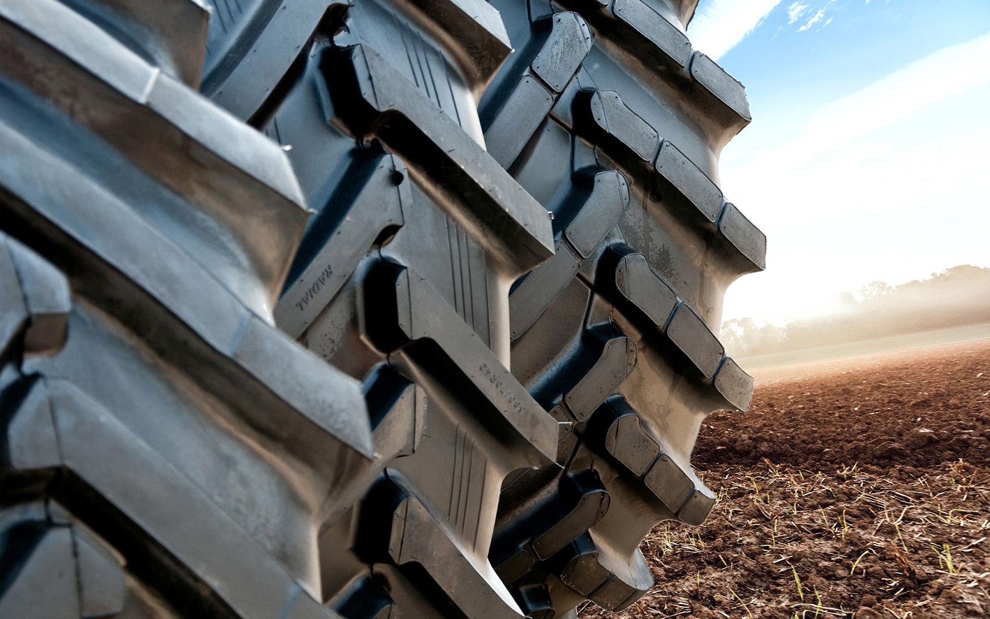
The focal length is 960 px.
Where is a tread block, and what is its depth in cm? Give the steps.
Location: (443, 158)
Opposite edges: (341, 59), (549, 257)
Span in pixels = √((549 - 341)² + (257 - 59)²) = 287 px
True span ≈ 26.0 cm
Depth = focal length · true span / span in pixels = 960 · 26.0 / 287 = 87.0 cm
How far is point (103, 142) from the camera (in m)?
0.612
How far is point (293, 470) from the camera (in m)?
0.658
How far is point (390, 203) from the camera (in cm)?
82.9
